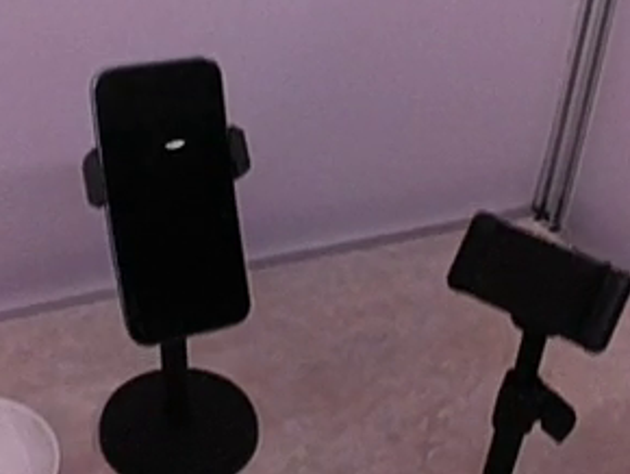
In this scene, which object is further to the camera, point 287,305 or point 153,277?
point 287,305

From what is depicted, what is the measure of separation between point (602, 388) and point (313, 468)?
0.850 feet

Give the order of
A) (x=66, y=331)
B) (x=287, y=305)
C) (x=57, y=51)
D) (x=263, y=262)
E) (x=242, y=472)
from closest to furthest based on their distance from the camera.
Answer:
(x=242, y=472)
(x=57, y=51)
(x=66, y=331)
(x=287, y=305)
(x=263, y=262)

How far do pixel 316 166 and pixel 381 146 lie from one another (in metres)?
0.072

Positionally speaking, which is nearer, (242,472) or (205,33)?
(242,472)

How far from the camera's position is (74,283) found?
676 mm

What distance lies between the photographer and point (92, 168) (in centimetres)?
38.5

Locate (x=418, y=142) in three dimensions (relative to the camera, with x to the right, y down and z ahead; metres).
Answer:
(0.105, -0.098, 0.783)

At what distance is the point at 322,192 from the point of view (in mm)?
756

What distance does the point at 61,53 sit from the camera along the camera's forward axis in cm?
58.0

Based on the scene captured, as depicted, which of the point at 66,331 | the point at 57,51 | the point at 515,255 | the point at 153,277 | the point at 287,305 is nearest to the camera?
the point at 515,255

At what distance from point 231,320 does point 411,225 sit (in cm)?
44.6

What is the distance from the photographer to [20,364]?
22.73 inches

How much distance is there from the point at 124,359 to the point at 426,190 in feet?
1.248

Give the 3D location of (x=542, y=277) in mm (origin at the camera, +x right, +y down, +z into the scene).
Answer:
(95, 17, 312)

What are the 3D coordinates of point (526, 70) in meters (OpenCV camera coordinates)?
(0.228, -0.184, 0.804)

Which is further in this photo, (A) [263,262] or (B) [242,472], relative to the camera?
(A) [263,262]

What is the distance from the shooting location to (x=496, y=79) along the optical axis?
79.0cm

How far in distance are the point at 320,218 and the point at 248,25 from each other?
8.50 inches

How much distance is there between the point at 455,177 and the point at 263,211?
225 millimetres

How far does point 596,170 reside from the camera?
85.6 cm

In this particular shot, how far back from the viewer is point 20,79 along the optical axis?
0.572 m

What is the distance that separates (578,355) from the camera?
0.635 m
